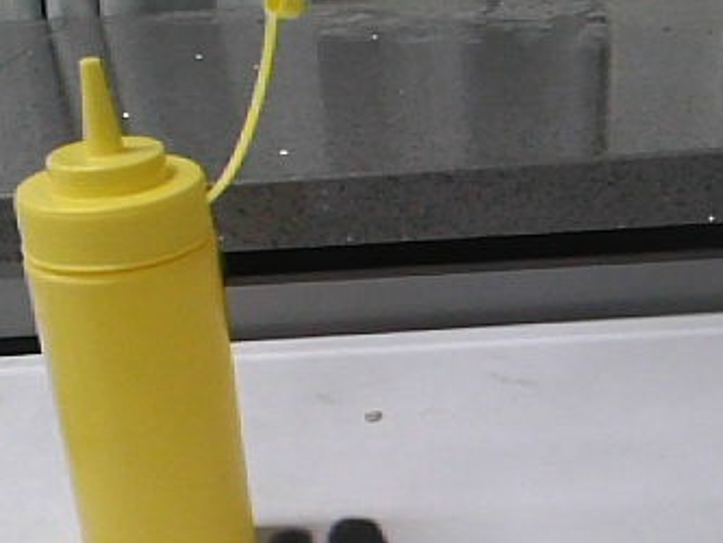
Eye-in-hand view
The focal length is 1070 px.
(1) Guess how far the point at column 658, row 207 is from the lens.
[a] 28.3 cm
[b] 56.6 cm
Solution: b
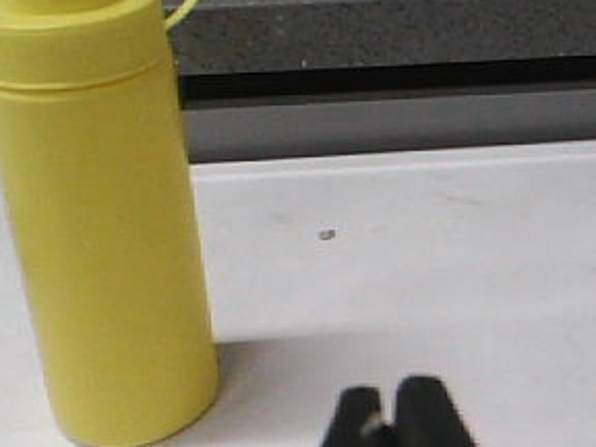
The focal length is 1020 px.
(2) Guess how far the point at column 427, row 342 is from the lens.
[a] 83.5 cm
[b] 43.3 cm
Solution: b
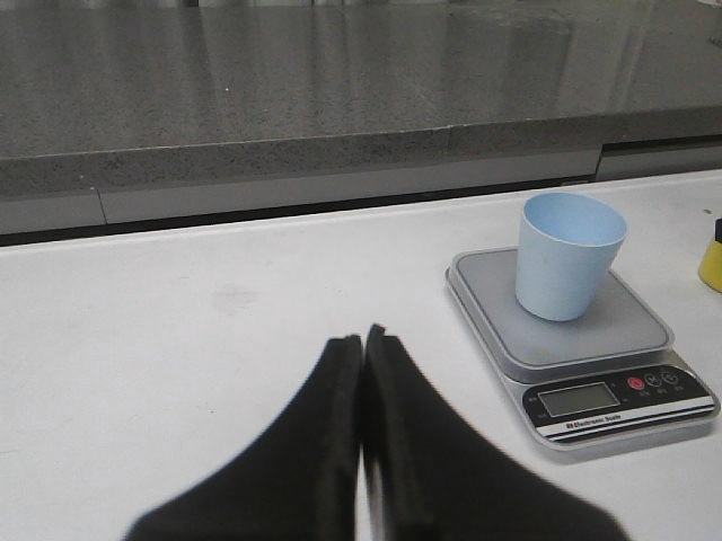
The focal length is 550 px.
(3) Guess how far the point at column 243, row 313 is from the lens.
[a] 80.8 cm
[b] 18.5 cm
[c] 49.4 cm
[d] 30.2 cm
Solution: c
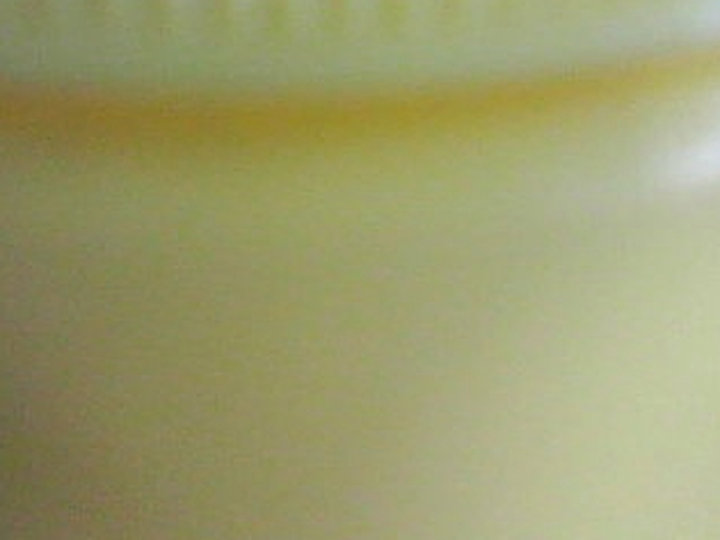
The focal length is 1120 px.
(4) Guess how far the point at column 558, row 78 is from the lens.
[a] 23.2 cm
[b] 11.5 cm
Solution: b
